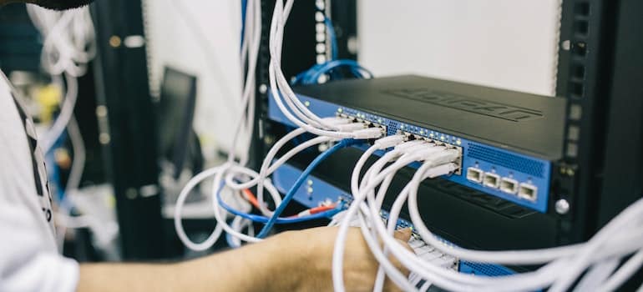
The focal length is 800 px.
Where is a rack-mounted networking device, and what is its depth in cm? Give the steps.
Position in the image: (458, 123)
Edge pixels: (270, 98), (559, 156)
Span in pixels = sqrt((559 - 270)^2 + (156 - 98)^2) = 295 px
Real span ≈ 37.5 cm
Distance = focal length * real span / span in pixels = 800 * 37.5 / 295 = 101.7 cm
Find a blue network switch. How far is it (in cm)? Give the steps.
Position in the image: (473, 164)
Edge pixels: (270, 99), (549, 187)
Span in pixels = sqrt((549 - 270)^2 + (187 - 99)^2) = 293 px
Real span ≈ 32.7 cm
Distance = focal length * real span / span in pixels = 800 * 32.7 / 293 = 89.3 cm
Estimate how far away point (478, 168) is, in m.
0.917
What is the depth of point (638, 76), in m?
0.786
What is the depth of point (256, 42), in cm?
120.6
